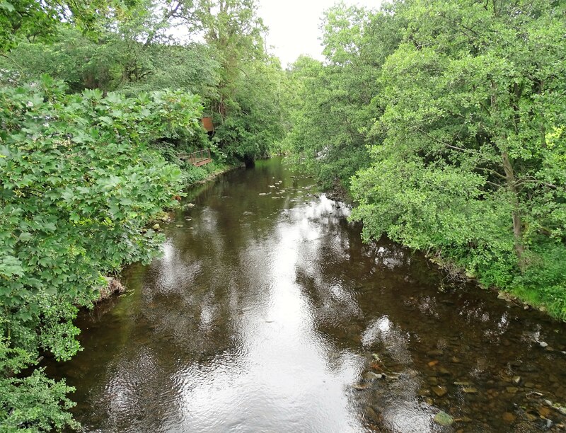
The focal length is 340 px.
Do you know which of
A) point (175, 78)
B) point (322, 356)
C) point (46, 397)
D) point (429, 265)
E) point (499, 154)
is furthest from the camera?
point (175, 78)

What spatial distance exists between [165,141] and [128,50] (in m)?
7.70

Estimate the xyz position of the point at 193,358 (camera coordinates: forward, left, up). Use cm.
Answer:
(984, 256, -406)

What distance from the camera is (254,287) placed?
13.9 meters

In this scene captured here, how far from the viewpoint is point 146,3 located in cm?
2330

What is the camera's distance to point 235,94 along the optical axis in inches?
1654

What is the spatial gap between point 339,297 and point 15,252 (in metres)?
10.3

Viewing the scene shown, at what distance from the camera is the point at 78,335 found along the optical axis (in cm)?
1068

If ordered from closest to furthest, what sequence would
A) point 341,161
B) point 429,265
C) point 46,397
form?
point 46,397
point 429,265
point 341,161

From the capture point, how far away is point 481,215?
10.9m

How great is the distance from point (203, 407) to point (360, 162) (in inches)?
569

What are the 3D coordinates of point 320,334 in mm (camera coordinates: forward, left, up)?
(10836, -1171, -3714)

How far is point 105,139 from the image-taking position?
4984 mm

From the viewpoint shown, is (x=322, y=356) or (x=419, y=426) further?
(x=322, y=356)

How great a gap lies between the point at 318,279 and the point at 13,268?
11.8 meters

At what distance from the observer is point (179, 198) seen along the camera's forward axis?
92.9 ft

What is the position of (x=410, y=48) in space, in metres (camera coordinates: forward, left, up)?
(12.77, -4.74, 6.24)

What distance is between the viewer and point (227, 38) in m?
37.3

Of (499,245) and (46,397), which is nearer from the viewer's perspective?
(46,397)

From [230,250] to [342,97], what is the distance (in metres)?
10.3

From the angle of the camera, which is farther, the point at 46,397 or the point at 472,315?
the point at 472,315

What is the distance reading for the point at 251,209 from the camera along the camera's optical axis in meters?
25.1

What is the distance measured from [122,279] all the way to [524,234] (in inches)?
595
